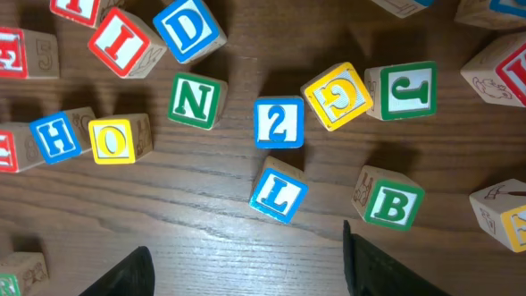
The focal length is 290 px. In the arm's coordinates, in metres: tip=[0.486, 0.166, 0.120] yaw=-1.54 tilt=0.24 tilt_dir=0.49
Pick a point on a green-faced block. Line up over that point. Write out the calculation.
Green-faced block: at (198, 97)
Spot straight below the gripper: (257, 180)
Offset right in the picture ≈ -0.036 m
Offset up in the picture ≈ 0.053 m
Picture right, in the arm's axes = (cos(yaw), sin(yaw)) = (cos(-1.54), sin(-1.54)) = (0.031, -1.000)
Picture up, in the arm's axes = (-sin(yaw), cos(yaw)) = (1.000, 0.031)
Move = offset right × picture right + offset up × picture up = -0.036 × (0.031, -1.000) + 0.053 × (1.000, 0.031) = (0.052, 0.038) m
Target = tip + move = (0.486, 0.166) + (0.052, 0.038) = (0.538, 0.204) m
Length of the move = √(0.052² + 0.038²) = 0.064 m
Lined up to begin with (within 0.02 m)? 0.064 ≥ 0.02, so no
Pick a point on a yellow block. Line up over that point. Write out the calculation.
Yellow block: at (111, 131)
Spot straight below the gripper: (257, 180)
Offset right in the picture ≈ -0.096 m
Offset up in the picture ≈ 0.032 m
Picture right, in the arm's axes = (cos(yaw), sin(yaw)) = (cos(-1.54), sin(-1.54)) = (0.031, -1.000)
Picture up, in the arm's axes = (-sin(yaw), cos(yaw)) = (1.000, 0.031)
Move = offset right × picture right + offset up × picture up = -0.096 × (0.031, -1.000) + 0.032 × (1.000, 0.031) = (0.029, 0.097) m
Target = tip + move = (0.486, 0.166) + (0.029, 0.097) = (0.515, 0.263) m
Length of the move = √(0.029² + 0.097²) = 0.101 m
Lined up to begin with (within 0.02 m)? 0.101 ≥ 0.02, so no
